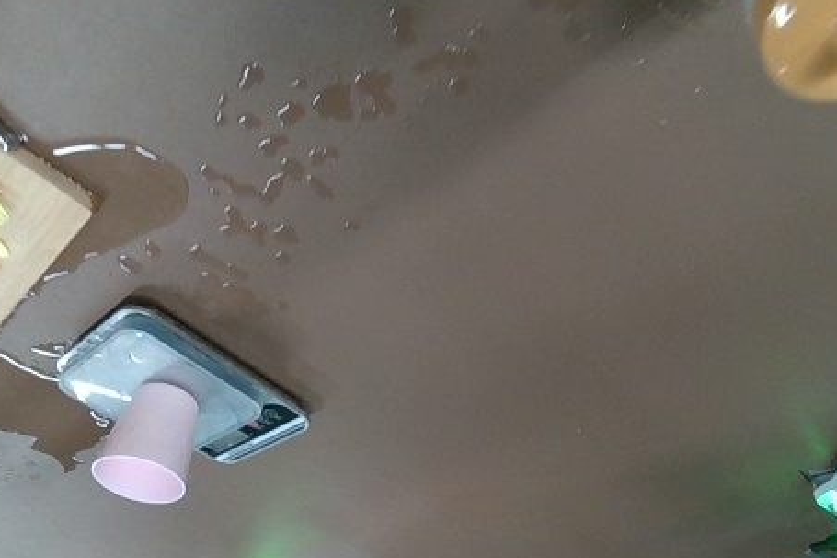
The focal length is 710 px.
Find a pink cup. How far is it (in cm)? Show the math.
Location: (146, 457)
Opposite edges: (135, 499), (157, 383)
Size in the image = √((157 - 135)² + (499 - 383)²) = 118 px
Actual size ≈ 9.9 cm
Distance from the camera = focal length · actual size / size in the image = 710 · 9.9 / 118 = 59.6 cm
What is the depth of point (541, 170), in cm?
44.7
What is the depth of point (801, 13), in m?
0.20
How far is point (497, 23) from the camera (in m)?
0.38
